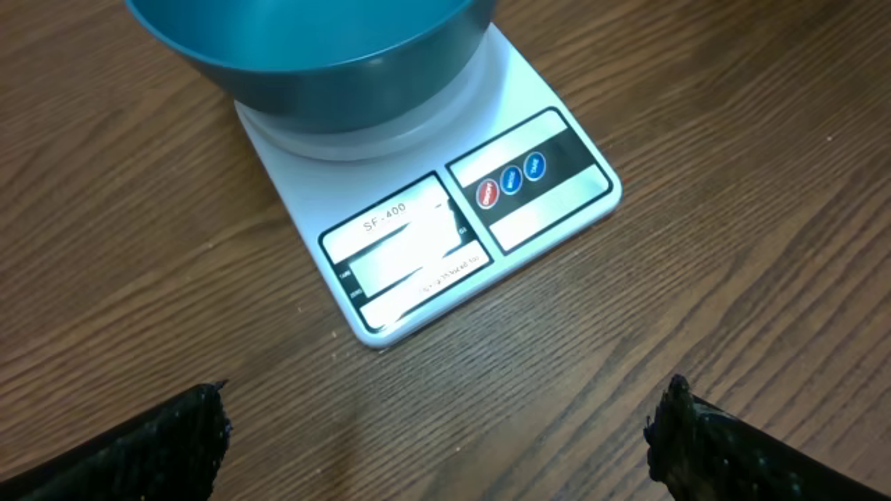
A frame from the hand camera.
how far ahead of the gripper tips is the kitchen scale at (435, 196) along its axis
about 5.6 inches
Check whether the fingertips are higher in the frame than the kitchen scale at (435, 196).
no
